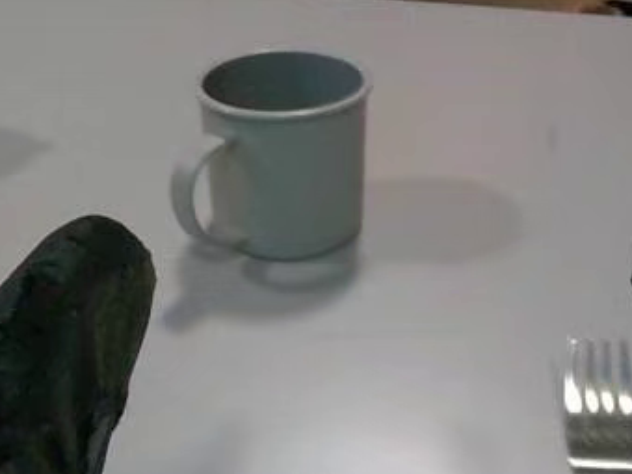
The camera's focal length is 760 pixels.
Question: What's the z-distance of the spot at <303, 318> from the camera? A rough figure will do.
Answer: 32 centimeters.

Question: What's the z-distance of the spot at <326, 368> from the camera? A rough figure will do.
Answer: 30 centimeters.

Question: What's the z-distance of the spot at <530, 391> from the camera? A rough figure will do.
Answer: 29 centimeters.

Question: What's the z-distance of the steel fork at <614, 473> from the camera? A rough figure will do.
Answer: 25 centimeters.

Question: What's the z-distance of the spot at <225, 110> from the camera? A rough figure will do.
Answer: 31 centimeters.

Question: What's the z-distance of the spot at <99, 445> from the camera? A rough figure will do.
Answer: 9 centimeters.

